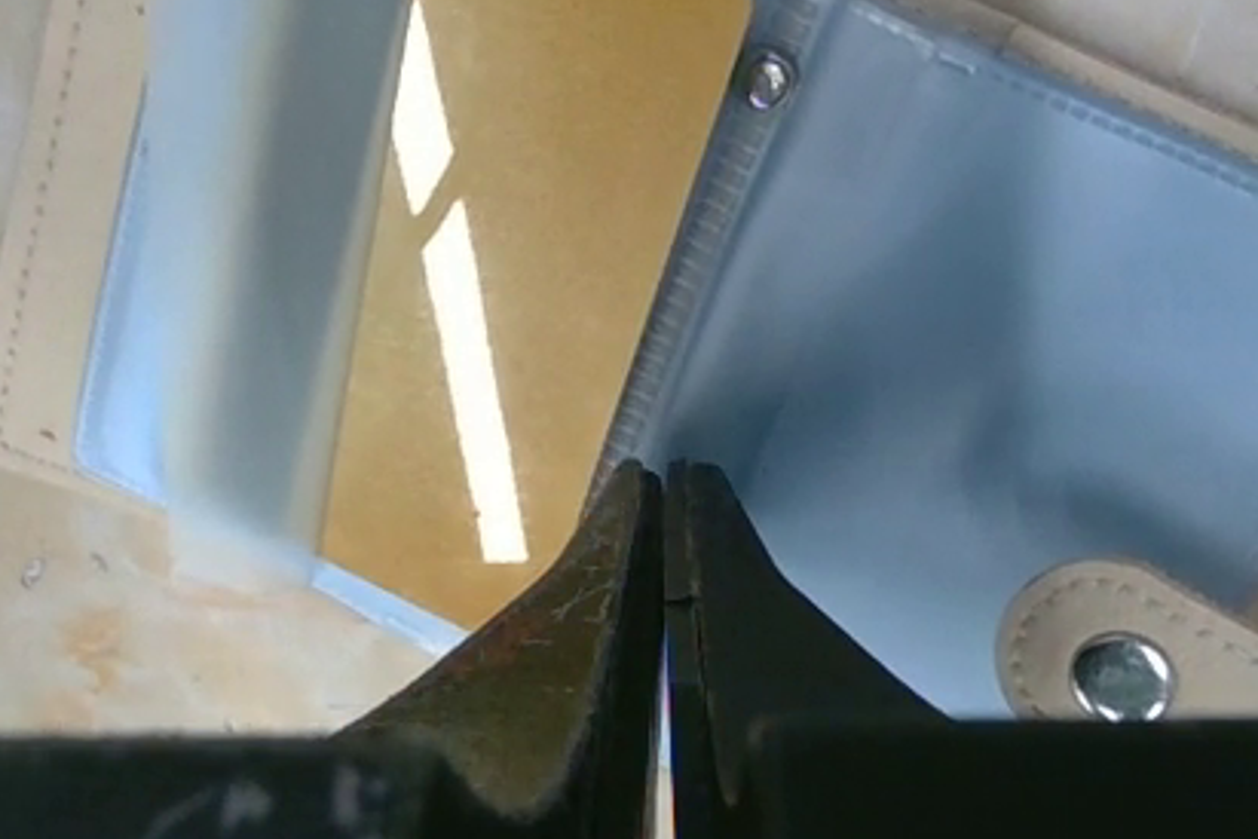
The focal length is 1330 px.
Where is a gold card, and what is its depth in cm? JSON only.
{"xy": [576, 32], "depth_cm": 13.6}
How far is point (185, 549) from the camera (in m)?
0.183
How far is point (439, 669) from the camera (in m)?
0.088
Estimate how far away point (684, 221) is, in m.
0.141
